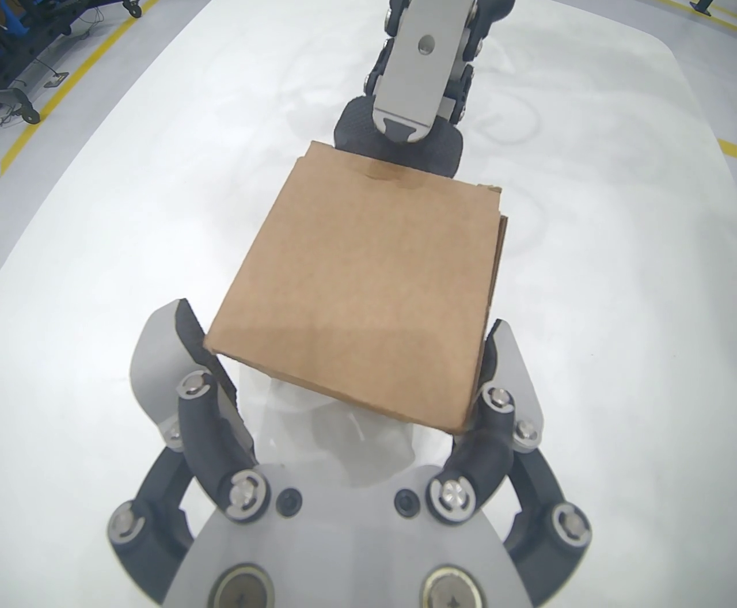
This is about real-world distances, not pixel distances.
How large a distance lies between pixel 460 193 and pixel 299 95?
0.201m

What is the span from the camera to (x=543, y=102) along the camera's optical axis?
240 millimetres

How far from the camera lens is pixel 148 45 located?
1332 millimetres

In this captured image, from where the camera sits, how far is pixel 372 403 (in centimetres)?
8.7

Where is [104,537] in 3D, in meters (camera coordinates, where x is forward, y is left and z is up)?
(0.124, 0.125, -0.115)

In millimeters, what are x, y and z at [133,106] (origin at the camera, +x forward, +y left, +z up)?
(234, 200, 185)

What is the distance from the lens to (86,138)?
109.6cm

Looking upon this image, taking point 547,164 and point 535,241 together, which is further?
point 547,164

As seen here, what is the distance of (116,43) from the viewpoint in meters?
1.368

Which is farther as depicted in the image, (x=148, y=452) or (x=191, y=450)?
(x=148, y=452)

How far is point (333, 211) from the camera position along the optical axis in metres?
0.110

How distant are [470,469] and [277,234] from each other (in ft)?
0.320

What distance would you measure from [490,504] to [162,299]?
0.721 feet

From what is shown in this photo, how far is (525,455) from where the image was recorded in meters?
0.077

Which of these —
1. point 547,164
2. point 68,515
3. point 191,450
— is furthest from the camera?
point 547,164

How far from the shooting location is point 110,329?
16.4cm

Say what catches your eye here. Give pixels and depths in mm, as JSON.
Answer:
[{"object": "carton", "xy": [369, 277], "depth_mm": 102}]

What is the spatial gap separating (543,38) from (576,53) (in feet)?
0.132
